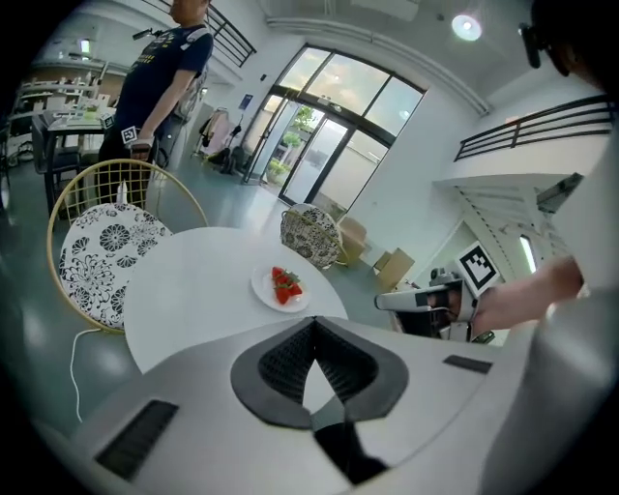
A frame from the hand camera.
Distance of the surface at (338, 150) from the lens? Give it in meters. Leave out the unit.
3.005
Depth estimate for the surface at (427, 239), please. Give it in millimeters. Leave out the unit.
3121
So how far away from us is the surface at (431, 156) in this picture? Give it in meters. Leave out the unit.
2.483
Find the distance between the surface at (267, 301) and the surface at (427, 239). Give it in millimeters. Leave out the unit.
4161
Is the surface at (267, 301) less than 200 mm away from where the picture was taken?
No.
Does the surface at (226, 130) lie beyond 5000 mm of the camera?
No.
